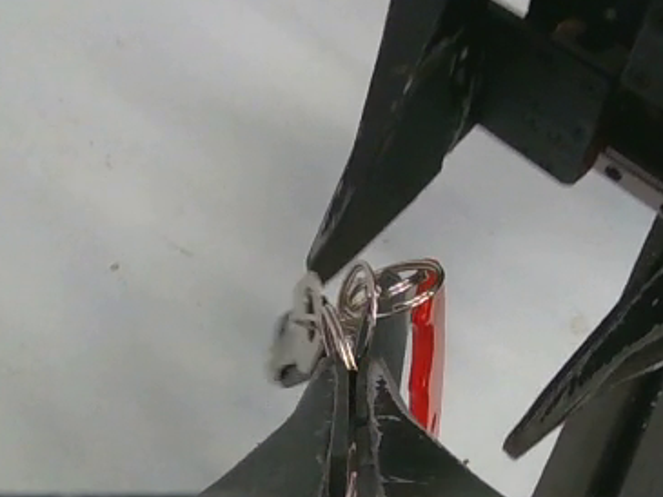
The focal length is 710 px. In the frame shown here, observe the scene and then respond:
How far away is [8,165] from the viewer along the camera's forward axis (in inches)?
14.81

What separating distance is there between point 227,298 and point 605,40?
23.4 centimetres

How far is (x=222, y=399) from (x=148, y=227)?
9.9 centimetres

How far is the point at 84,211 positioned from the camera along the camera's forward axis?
37.4 cm

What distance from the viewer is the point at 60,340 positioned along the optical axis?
0.35 m

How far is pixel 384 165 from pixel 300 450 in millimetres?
118

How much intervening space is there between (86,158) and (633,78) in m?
0.29

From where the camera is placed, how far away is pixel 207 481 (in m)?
0.34

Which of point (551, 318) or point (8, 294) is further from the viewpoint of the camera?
point (551, 318)

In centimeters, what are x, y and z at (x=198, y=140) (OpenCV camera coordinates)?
(-7.3, -5.9, 39.8)

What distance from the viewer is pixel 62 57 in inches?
15.87

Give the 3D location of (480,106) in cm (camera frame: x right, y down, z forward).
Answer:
(4.7, -4.5, 22.6)

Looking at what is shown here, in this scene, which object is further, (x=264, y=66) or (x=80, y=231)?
(x=264, y=66)

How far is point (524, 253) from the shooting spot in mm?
408

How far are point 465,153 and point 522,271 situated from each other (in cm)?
7.8

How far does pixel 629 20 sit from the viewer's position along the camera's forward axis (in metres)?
0.18

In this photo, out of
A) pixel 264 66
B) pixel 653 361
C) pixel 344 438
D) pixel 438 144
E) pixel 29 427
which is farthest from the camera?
pixel 264 66

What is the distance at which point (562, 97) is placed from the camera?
20.2 centimetres

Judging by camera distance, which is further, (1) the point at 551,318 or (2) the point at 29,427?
(1) the point at 551,318

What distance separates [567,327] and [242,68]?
239 millimetres

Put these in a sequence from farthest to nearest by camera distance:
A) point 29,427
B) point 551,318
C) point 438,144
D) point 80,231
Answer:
1. point 551,318
2. point 80,231
3. point 29,427
4. point 438,144

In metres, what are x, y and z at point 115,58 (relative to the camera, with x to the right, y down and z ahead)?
(-0.121, -0.106, 0.408)

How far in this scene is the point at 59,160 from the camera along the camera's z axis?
38.1cm
